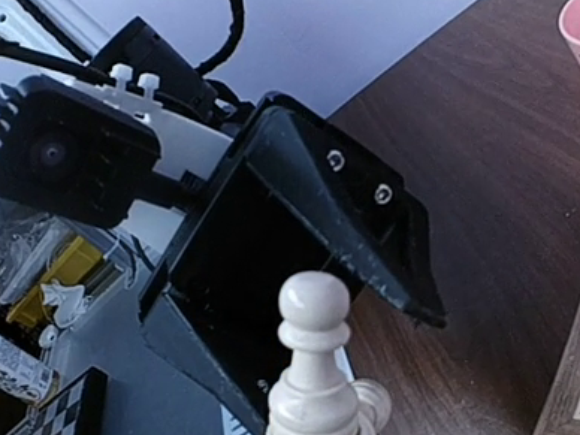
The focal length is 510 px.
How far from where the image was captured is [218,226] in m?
0.170

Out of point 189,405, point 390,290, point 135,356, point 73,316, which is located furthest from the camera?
point 73,316

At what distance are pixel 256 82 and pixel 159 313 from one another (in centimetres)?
55.3

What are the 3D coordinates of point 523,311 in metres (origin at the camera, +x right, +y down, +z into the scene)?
(0.147, 0.059, 0.292)

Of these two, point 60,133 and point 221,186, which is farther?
point 221,186

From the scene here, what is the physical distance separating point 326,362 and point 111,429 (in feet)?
1.754

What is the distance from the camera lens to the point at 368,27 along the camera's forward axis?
65.7 centimetres

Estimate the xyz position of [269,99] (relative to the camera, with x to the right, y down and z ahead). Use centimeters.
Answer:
(-0.7, -4.3, 18.0)

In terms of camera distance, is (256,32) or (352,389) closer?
(352,389)

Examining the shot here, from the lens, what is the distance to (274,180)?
149 mm

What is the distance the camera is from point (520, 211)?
0.343 metres

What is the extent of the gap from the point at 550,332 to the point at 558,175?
129 mm

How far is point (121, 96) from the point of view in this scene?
0.205 metres

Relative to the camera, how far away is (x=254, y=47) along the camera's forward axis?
652mm

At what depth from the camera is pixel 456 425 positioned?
0.897 feet

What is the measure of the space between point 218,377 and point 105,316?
25.99 inches

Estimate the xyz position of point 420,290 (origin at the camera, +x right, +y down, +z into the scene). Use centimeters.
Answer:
(3.1, 1.8, 11.8)

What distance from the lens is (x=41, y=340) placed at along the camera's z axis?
85.3 cm

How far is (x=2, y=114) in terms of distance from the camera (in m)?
0.125

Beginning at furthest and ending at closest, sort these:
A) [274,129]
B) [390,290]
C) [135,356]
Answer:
[135,356] → [274,129] → [390,290]

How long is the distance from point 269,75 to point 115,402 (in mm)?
465

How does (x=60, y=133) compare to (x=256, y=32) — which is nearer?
(x=60, y=133)

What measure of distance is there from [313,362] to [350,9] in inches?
25.51
